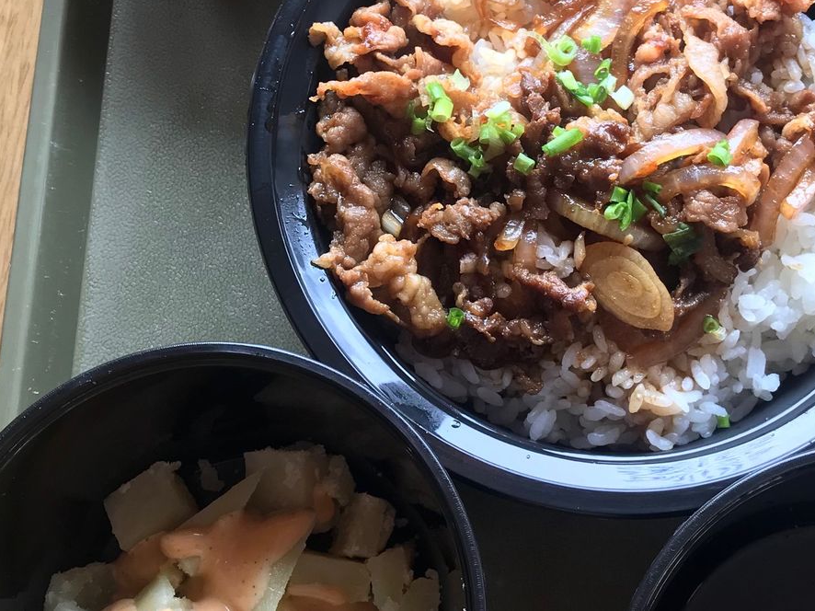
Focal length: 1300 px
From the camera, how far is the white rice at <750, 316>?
In this image, the depth of the white rice at <750, 316> is roughly 33.7 centimeters.

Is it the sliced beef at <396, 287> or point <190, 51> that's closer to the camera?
Comparing how far the sliced beef at <396, 287> and point <190, 51> are from the camera, the nearer is the sliced beef at <396, 287>.

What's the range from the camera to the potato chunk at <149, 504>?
In this image, the depth of the potato chunk at <149, 504> is roughly 29.1 centimeters.

